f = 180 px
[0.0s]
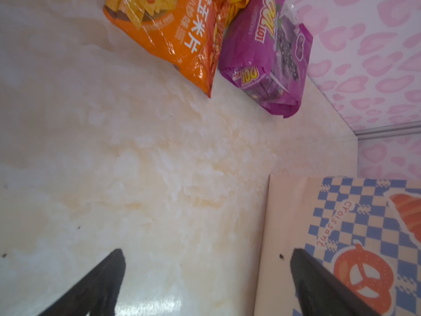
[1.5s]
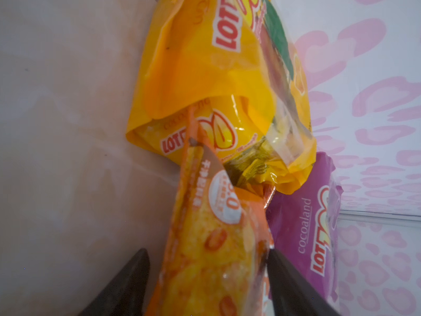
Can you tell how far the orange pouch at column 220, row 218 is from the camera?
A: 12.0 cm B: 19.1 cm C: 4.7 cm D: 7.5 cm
D
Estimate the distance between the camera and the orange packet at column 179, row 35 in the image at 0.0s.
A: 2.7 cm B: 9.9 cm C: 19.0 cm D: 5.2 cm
C
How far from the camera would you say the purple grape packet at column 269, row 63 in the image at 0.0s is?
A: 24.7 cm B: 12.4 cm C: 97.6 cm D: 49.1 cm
A
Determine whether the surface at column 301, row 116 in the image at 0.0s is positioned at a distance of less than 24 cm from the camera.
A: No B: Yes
A
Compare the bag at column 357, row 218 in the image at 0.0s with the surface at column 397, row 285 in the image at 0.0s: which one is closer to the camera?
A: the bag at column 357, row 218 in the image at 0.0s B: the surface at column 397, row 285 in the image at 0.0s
B
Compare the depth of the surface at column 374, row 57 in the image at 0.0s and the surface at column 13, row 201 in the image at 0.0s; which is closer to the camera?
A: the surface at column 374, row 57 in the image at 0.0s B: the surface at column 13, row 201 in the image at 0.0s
B
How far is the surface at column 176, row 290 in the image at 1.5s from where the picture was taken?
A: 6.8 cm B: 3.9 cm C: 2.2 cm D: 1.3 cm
A
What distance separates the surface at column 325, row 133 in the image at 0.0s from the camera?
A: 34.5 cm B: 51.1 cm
B
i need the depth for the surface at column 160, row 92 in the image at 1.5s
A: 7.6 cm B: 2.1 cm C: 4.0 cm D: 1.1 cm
A
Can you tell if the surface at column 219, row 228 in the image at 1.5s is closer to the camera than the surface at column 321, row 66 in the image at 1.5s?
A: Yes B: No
A
